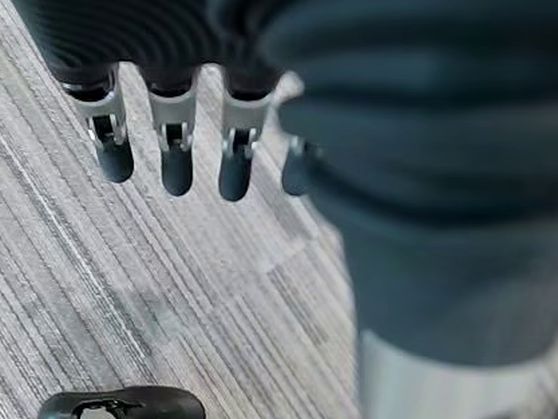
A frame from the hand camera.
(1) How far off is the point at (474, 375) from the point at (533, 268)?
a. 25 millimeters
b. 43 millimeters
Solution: a. 25 millimeters
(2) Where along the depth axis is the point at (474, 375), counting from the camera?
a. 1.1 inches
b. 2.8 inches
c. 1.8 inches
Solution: b. 2.8 inches
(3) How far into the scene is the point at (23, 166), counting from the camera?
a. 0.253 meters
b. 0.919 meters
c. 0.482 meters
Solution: c. 0.482 meters
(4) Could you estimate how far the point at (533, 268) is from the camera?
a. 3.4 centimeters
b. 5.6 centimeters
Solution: b. 5.6 centimeters
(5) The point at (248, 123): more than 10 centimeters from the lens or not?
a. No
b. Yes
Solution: b. Yes
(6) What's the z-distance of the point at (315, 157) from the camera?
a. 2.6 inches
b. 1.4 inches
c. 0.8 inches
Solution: a. 2.6 inches
